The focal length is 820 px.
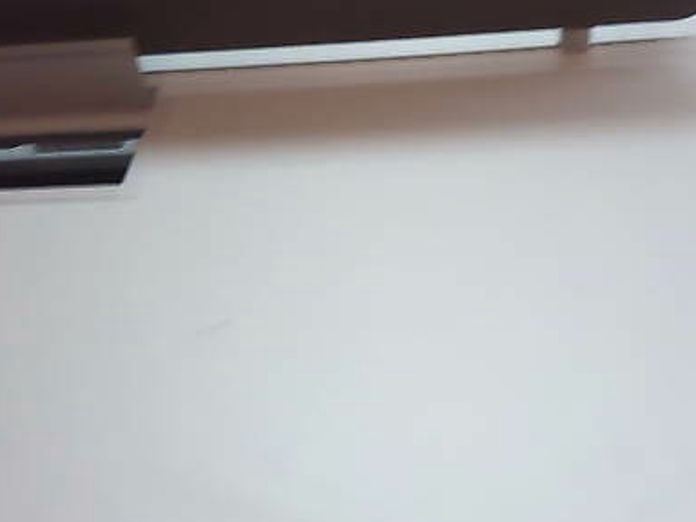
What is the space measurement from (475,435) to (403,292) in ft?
0.347

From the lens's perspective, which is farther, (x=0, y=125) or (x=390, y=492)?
(x=0, y=125)

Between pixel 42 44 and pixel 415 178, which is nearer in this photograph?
pixel 415 178

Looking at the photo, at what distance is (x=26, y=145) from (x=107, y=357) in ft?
0.798

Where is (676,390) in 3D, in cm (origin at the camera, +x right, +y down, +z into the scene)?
(16.1, 6.3, 39.3)

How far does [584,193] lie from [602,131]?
2.65 inches

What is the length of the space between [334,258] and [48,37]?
1.021 ft

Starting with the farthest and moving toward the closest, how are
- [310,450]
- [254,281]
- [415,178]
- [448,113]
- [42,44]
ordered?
[42,44]
[448,113]
[415,178]
[254,281]
[310,450]

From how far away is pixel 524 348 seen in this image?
425 millimetres

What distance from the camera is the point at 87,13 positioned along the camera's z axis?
62.8 cm

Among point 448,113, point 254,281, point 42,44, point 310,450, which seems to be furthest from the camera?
point 42,44

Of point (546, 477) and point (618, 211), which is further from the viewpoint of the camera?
point (618, 211)

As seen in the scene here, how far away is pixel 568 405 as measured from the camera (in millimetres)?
396

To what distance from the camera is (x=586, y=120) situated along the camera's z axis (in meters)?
0.565

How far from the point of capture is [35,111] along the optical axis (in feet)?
2.135

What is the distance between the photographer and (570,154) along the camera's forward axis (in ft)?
1.772

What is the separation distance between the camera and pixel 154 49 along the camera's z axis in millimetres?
648

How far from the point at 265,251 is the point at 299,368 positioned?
10.0cm

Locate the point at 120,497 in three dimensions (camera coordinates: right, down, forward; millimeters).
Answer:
(-107, 112, 393)

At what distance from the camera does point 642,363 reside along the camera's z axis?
0.408 metres

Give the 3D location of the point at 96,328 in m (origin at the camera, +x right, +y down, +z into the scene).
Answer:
(-0.143, 0.039, 0.478)

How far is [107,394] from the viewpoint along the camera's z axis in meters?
0.441

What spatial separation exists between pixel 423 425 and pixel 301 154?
24.6cm
